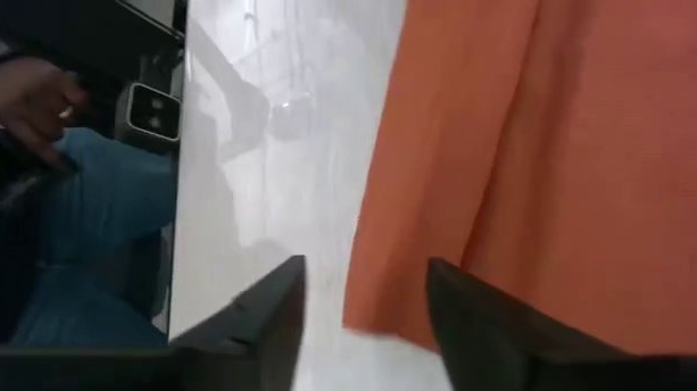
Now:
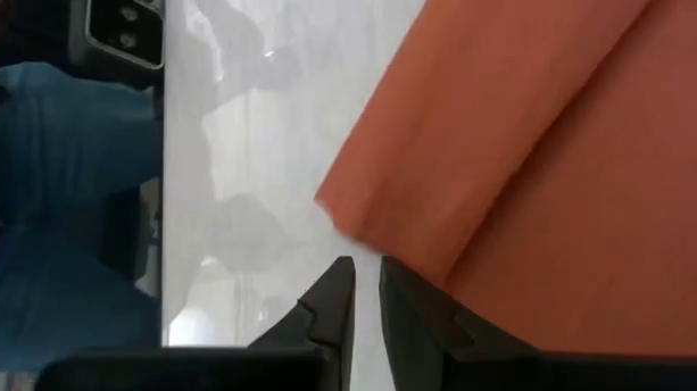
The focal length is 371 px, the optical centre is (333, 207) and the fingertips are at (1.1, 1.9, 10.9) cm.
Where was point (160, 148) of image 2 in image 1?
[175, 204]
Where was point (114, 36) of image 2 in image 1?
[145, 121]
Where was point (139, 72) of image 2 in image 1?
[161, 144]
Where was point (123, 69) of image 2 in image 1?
[149, 145]
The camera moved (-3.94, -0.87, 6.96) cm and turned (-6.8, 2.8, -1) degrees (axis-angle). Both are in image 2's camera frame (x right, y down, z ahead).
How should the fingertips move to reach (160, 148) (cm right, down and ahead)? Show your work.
Match in image 1: (175, 204)
Lens distortion: small
Corrected for the turn = (175, 204) rotated by (6.8, -2.8, 1) degrees = (152, 156)
Parallax in x = 152 − 160 = -8 px, too small to triangulate
Depth by eye ≈ 22.3 cm
Right of the camera = (x − centre x) × depth ÷ focal length = (160 − 333) × 22.3 ÷ 371 = -10.4 cm
Down from the camera = (y − centre y) × depth ÷ focal length = (148 − 207) × 22.3 ÷ 371 = -3.5 cm
From the fingertips = (right, down, depth) − fingertips = (-10.4, -3.5, 22.3) − (1.1, 1.9, 10.9) = (-11.5, -5.4, 11.4) cm
If I closed now, would that point be between the fingertips? no
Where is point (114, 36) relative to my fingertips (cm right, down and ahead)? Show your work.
Match in image 1: (145, 121)
Lens distortion: small
Corrected for the turn = (145, 121) rotated by (6.8, -2.8, 1) degrees = (116, 66)
Parallax in y = 66 − 36 = 30 px
Pixels from centre = 66 − 207 = -141 px
Depth = (focal length × move down − pixels from centre × move ahead) ÷ parallax = (371 × (-0.87) − (-141) × 6.96) ÷ 30 = (-322.77 − (-981.36)) ÷ 30 = 658.59 ÷ 30 = 22.0 cm
Right of the camera ≈ -13.2 cm
Down from the camera ≈ -10.2 cm
From the fingertips = (right, down, depth) − fingertips = (-13.2, -10.2, 22.0) − (1.1, 1.9, 10.9) = (-14.3, -12.1, 11.1) cm
If I closed now, would that point be between the fingertips? no
